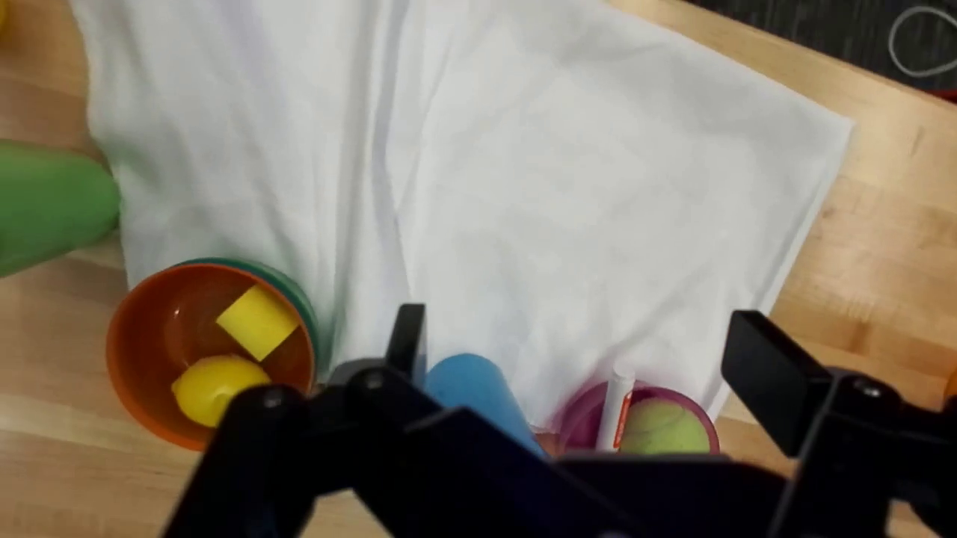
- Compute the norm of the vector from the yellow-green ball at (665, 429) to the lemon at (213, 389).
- Around 29.9 cm.
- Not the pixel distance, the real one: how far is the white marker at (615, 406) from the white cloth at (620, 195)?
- approx 15.9 cm
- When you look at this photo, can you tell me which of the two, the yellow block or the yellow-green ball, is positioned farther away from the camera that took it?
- The yellow-green ball, it's more distant.
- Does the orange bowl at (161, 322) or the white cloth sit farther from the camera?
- The white cloth, by depth.
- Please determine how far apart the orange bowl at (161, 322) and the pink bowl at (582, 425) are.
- My estimate is 30.1 cm.
